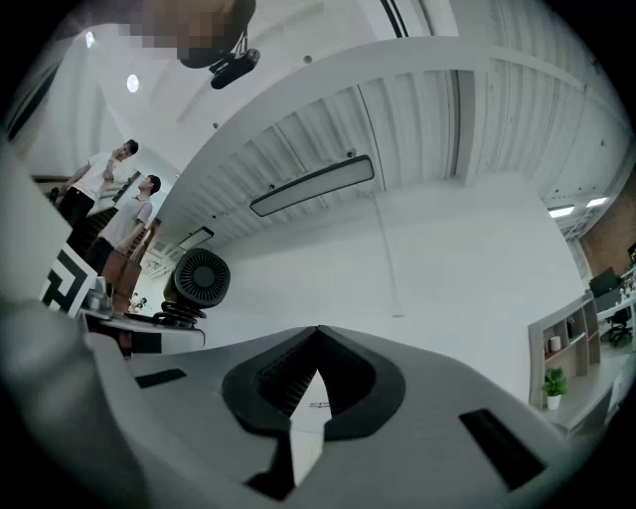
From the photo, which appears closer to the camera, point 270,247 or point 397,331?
point 397,331

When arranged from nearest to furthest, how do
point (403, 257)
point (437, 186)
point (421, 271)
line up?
point (421, 271), point (403, 257), point (437, 186)

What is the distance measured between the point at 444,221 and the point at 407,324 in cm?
93.0

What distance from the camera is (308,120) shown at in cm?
95.7

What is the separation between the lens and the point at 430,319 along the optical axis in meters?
0.832

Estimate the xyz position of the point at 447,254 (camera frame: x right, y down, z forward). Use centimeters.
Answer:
(99.8, 1.2, 95.8)

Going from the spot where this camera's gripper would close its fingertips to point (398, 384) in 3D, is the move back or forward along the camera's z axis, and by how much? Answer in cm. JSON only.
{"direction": "back", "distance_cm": 6.0}

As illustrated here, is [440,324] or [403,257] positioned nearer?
[440,324]

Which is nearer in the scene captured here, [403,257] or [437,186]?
[403,257]

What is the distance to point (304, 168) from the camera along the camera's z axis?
134.6 cm

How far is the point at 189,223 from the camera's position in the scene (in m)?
2.151

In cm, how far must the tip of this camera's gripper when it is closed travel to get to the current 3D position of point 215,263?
13.0

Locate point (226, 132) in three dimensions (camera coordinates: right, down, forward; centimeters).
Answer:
(-72.4, -94.2, 87.2)

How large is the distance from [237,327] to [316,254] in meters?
1.280

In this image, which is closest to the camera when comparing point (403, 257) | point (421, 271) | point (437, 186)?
point (421, 271)

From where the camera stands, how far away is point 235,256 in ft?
7.380

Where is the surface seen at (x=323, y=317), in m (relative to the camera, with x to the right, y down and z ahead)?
(0.037, 0.530, 1.183)

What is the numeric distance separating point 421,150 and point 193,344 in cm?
171.3

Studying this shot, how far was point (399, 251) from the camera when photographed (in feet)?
3.797

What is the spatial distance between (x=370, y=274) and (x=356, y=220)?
2.009 ft

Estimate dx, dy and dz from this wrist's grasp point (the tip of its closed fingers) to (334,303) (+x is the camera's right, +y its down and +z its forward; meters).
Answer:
(0.134, 0.362, 1.095)

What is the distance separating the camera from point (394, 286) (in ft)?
3.451

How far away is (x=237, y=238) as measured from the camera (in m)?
2.497

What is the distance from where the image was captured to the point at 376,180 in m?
1.392

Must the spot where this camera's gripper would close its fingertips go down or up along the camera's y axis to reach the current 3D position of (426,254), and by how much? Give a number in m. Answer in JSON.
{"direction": "up", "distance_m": 0.049}

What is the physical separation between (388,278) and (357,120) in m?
1.263

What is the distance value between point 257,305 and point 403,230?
5.485 ft
